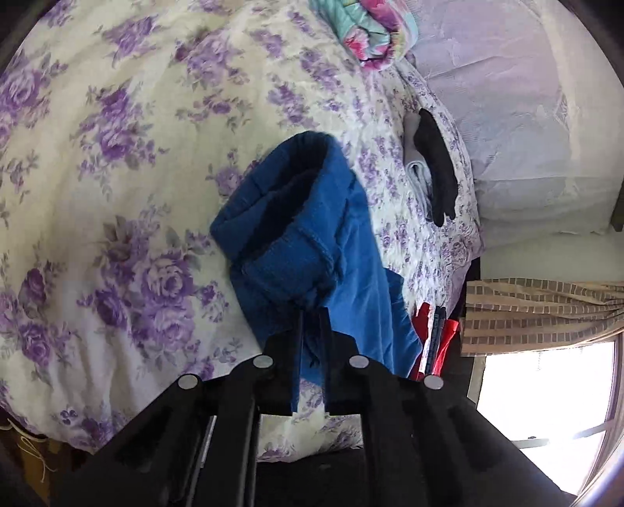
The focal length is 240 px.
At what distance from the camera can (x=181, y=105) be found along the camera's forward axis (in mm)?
108

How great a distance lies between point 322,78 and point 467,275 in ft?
3.585

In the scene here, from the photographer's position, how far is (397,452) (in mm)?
41

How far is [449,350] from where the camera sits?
940 millimetres

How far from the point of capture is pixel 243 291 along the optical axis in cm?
13.5

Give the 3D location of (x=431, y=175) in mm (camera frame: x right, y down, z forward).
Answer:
(286, -188, 482)

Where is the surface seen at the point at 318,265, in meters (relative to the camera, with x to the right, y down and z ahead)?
(0.005, 0.004, 0.123)

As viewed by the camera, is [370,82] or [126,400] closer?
[126,400]

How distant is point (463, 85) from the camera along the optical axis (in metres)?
0.507

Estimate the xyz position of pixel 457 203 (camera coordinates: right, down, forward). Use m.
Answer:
(0.557, -0.198, 0.758)

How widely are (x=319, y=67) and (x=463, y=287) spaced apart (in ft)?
3.450

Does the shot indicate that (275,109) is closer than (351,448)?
Yes

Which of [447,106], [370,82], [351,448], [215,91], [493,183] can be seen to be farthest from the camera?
[493,183]

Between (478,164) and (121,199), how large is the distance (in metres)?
1.014

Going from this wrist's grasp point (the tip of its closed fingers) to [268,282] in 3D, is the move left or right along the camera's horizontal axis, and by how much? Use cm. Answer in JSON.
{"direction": "left", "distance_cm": 2.0}

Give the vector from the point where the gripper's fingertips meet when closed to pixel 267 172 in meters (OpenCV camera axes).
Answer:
(-0.026, -0.090, 0.018)

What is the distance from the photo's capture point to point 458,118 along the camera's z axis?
0.606m

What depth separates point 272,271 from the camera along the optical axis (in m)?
0.121

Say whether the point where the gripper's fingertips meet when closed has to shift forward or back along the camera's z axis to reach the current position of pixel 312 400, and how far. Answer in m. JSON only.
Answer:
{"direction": "forward", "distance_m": 0.075}

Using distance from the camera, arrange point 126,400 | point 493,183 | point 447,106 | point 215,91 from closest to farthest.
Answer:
point 126,400 < point 215,91 < point 447,106 < point 493,183

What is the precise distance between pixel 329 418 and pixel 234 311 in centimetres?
18.6

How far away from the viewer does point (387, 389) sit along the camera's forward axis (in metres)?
0.063

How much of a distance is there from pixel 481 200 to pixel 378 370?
1093 millimetres

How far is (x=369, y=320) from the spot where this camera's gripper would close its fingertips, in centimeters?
7.8

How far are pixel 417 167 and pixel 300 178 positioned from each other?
1.458 feet

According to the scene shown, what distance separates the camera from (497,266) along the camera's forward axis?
95.2cm
